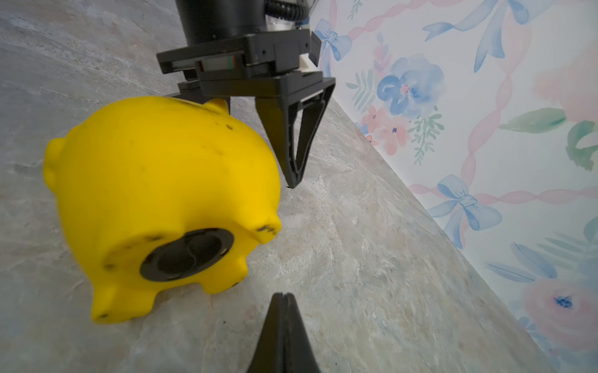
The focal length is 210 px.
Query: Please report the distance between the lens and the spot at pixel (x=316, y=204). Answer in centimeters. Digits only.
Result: 29.0
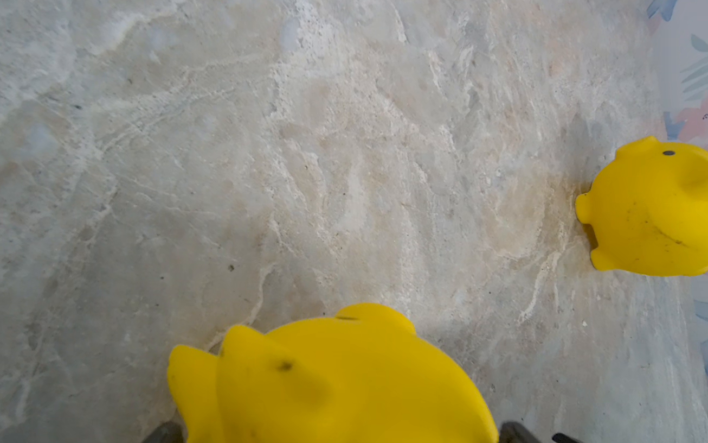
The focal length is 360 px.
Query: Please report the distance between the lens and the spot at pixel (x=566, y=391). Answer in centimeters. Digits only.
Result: 30.3
